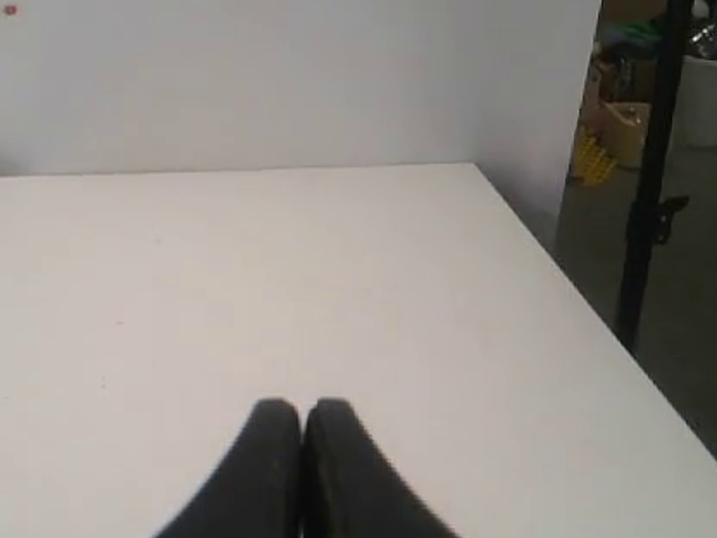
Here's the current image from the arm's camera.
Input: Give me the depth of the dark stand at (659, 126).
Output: It's 0.80 m away.
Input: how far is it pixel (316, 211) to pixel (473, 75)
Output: Just about 0.18 m.
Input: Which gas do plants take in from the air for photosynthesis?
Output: Carbon dioxide.
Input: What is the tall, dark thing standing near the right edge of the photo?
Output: It is a black upright pole with a small knob or clamp on its side.
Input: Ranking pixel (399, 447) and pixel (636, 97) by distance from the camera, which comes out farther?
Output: Pixel (636, 97), I'd say.
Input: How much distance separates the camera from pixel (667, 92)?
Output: Close to 0.77 m.
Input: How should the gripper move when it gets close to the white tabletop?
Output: Lower slowly and avoid pressing hard.
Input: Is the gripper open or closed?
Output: Closed, or very nearly so.
